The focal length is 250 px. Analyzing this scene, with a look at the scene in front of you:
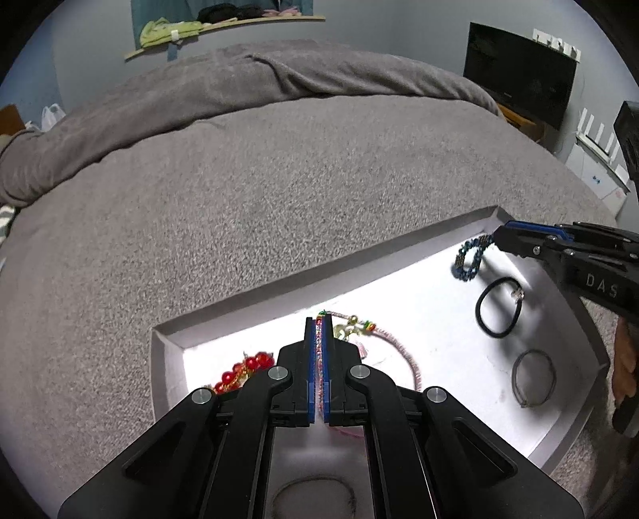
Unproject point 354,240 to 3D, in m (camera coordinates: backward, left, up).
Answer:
(-0.201, -0.028, 0.019)

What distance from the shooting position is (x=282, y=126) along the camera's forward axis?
358 millimetres

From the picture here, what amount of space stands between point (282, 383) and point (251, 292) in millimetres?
71

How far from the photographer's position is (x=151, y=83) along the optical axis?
1.496 feet

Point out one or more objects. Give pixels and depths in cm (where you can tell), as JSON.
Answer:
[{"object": "black hair tie", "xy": [499, 308]}, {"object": "pink cord bracelet", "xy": [403, 351]}, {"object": "white tray", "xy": [399, 256], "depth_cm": 16.8}]

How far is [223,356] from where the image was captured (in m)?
0.144

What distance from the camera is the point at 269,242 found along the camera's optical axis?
203mm

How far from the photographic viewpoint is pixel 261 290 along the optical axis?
13.9 centimetres

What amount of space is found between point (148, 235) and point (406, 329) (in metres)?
0.258

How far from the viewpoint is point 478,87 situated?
1.757 ft

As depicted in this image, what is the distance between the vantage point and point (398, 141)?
0.321 meters

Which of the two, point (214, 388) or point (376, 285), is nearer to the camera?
point (214, 388)

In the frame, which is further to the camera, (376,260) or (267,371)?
(376,260)

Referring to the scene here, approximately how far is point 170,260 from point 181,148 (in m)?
0.264

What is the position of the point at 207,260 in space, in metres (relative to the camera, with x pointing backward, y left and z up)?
(-0.194, 0.096, 0.003)

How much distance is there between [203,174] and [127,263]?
0.151 meters

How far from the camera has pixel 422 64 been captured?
50.2 cm

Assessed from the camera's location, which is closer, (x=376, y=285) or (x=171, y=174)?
(x=376, y=285)
